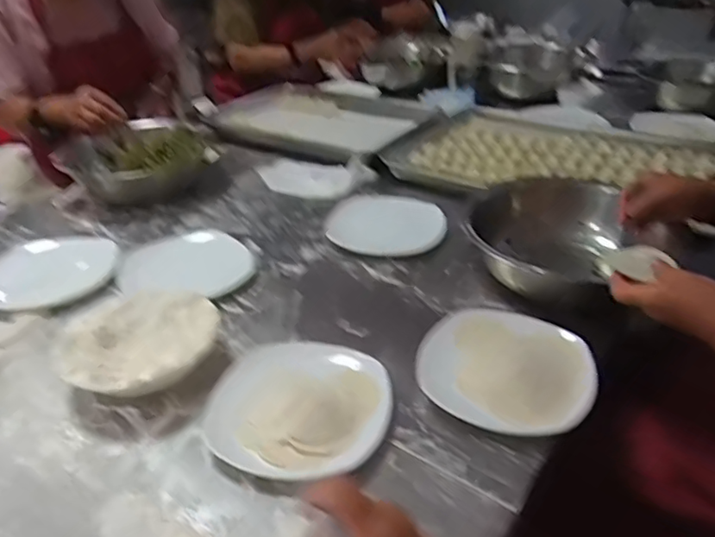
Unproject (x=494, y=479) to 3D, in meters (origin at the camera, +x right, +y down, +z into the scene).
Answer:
(0.127, 0.196, 0.526)

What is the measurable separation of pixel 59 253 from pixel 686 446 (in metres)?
0.886

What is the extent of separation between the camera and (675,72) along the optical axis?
1.690 metres

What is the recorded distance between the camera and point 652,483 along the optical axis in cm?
61.1

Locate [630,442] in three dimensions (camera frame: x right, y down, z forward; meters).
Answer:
(0.314, 0.200, 0.654)

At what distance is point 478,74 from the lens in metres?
1.580

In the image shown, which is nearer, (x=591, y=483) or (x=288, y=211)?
(x=591, y=483)

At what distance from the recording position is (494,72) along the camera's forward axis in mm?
1554

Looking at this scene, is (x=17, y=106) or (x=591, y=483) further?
(x=17, y=106)

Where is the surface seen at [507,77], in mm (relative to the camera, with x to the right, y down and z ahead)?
(404, -515, 1527)

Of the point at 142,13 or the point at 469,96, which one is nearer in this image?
the point at 142,13

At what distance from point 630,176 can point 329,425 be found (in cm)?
82.1

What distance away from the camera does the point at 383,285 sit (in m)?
0.802

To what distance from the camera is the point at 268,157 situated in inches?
48.05

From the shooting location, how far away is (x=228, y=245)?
2.777 ft

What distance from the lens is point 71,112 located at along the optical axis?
45.04 inches

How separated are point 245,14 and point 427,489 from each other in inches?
61.87

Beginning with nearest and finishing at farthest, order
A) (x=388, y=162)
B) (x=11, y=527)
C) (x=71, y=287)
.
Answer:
1. (x=11, y=527)
2. (x=71, y=287)
3. (x=388, y=162)

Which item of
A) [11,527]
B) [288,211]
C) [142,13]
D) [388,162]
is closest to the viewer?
[11,527]

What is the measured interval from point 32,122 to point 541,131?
110.3 centimetres

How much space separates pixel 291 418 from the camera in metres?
0.569

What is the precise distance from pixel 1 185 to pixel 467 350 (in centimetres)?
126.8

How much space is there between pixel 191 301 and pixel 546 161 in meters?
0.778
